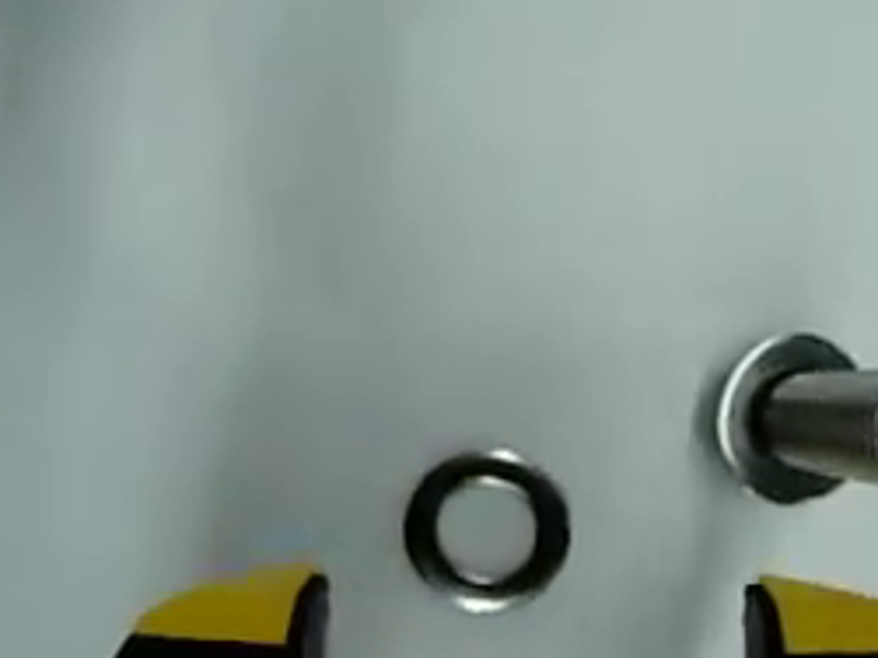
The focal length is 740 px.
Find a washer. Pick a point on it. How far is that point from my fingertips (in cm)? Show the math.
Where the fingertips would meet: at (527, 603), depth ≈ 12.5 cm
Washer: at (484, 596), depth ≈ 15.0 cm
Ahead = object depth - fingertip depth = 15.0 - 12.5 = 2.5 cm
Right of the fingertips ≈ -0.9 cm
Down from the fingertips ≈ 1.1 cm
Total distance = sqrt(ahead^2 + right^2 + down^2) = sqrt(2.5^2 + (-0.9)^2 + 1.1^2) = 2.9 cm
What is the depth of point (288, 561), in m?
0.15
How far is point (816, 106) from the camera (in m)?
0.17
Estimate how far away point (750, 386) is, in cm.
14.9
